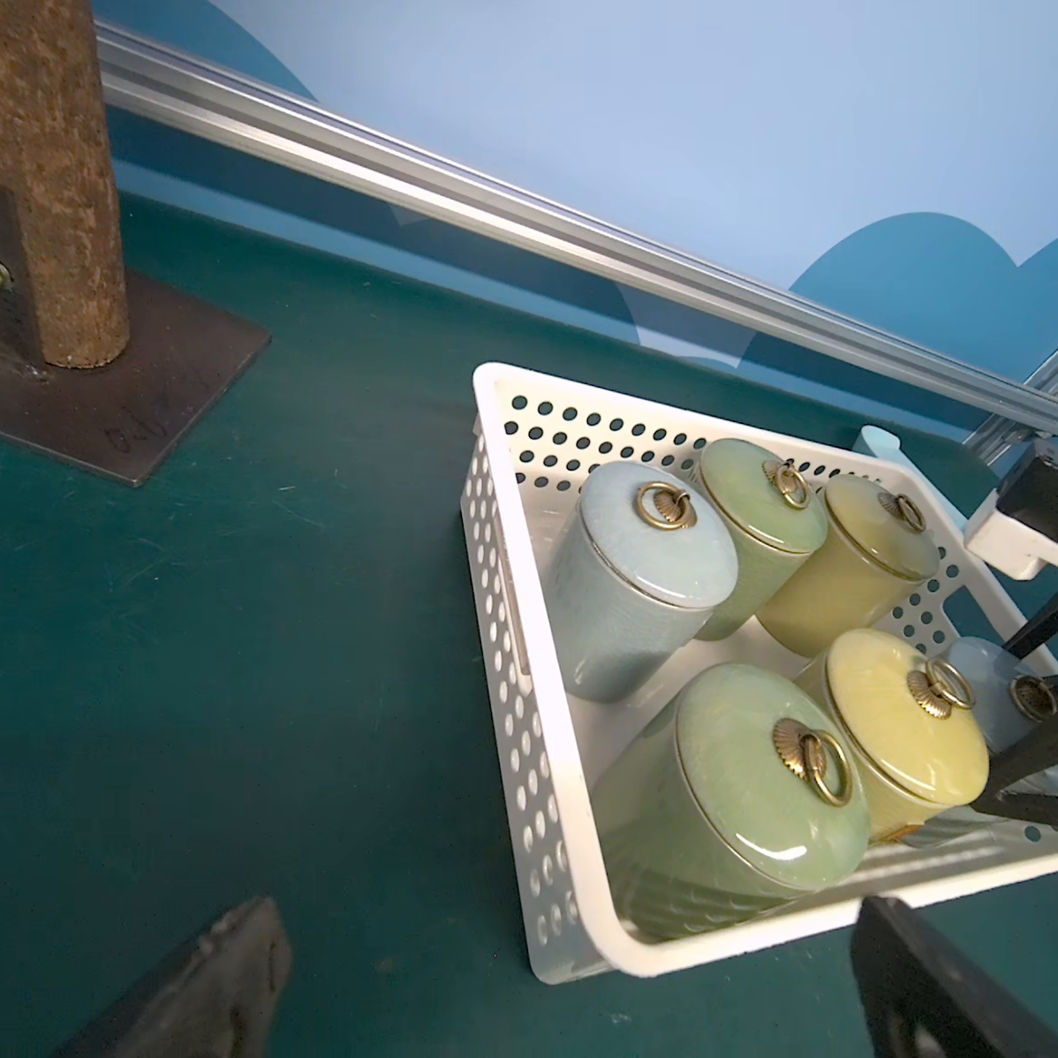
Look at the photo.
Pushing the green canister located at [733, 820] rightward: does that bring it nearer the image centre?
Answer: no
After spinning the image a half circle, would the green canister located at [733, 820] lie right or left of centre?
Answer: left
